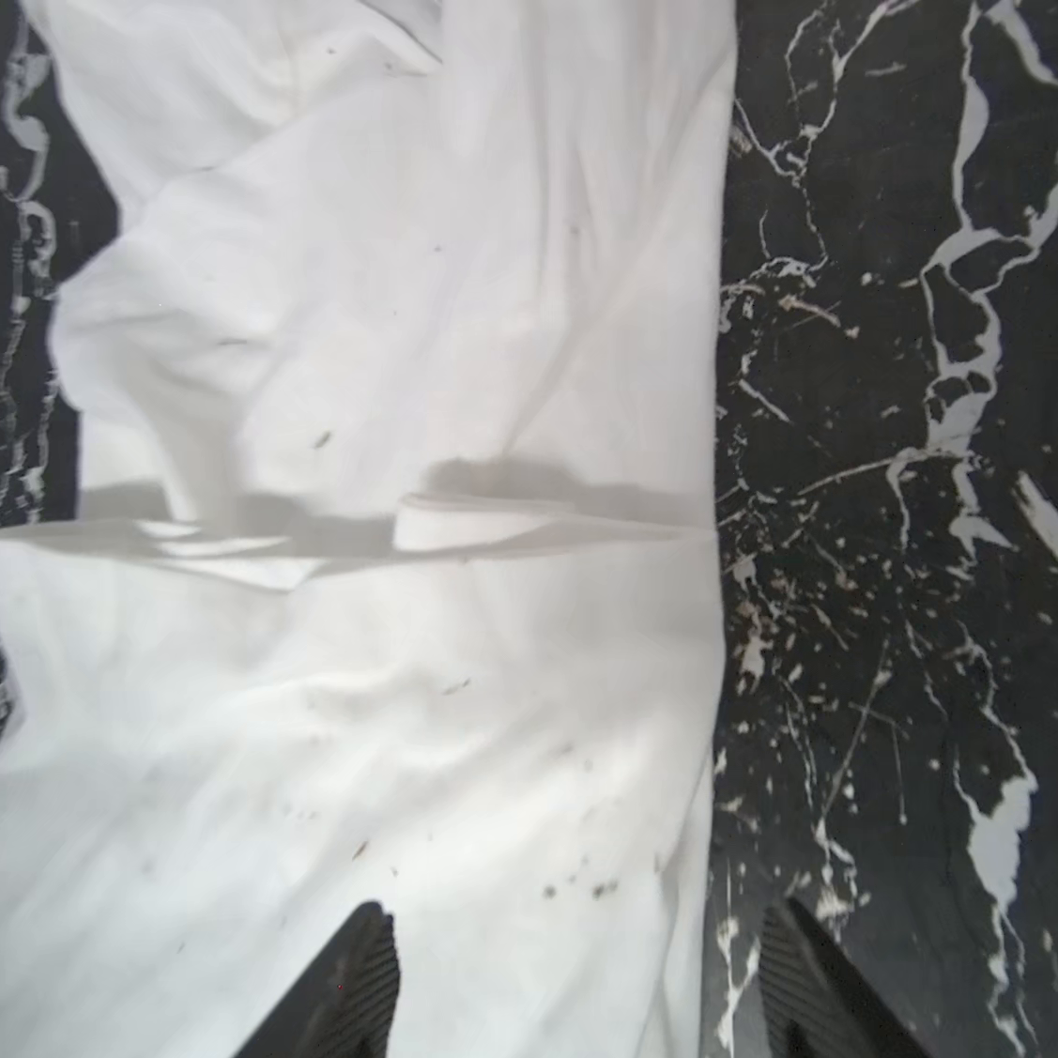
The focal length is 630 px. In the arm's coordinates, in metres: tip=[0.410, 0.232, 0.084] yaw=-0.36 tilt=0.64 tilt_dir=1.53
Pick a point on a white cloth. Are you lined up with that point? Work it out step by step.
White cloth: at (360, 636)
Where the gripper would land, going straight down: (643, 824)
Error right in the image ≈ -0.072 m
Error up in the image ≈ 0.043 m
Image right, in the arm's axes = (cos(yaw), sin(yaw)) = (cos(-0.36), sin(-0.36)) = (0.936, -0.352)
Image up, in the arm's axes = (-sin(yaw), cos(yaw)) = (0.352, 0.936)
Move = error right × image right + error up × image up = -0.072 × (0.936, -0.352) + 0.043 × (0.352, 0.936) = (-0.052, 0.066) m
New position = tip + move = (0.410, 0.232) + (-0.052, 0.066) = (0.358, 0.298) m
Distance to move = √((-0.052)² + 0.066²) = 0.084 m
Lined up (within 0.02 m)? 0.084 ≥ 0.02, so no
